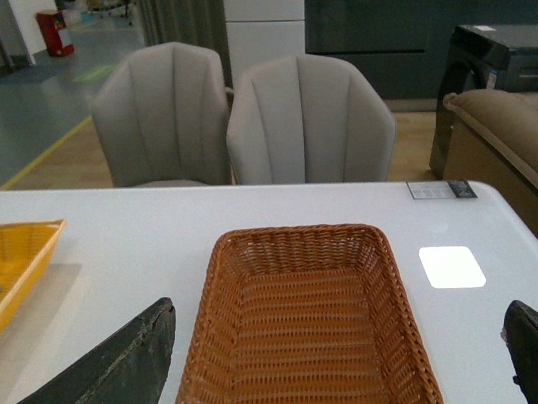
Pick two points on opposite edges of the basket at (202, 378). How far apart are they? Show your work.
True size ≈ 24.0 cm
Edge pixels: (191, 341), (421, 341)
Apparent size = 421 - 191 = 230 px
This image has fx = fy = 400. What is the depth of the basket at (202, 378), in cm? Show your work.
Depth = focal length × true size / apparent size = 400 × 24.0 / 230 = 41.7 cm
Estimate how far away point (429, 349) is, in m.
0.487
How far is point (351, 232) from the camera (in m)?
0.578
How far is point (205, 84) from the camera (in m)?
1.268
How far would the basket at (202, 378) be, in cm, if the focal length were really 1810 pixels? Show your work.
Depth = focal length × true size / apparent size = 1810 × 24.0 / 230 = 188.9 cm
